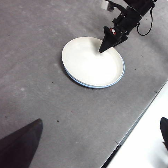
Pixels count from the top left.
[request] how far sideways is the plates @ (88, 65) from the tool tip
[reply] left: 45 millimeters
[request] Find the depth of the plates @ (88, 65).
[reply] 522 millimeters
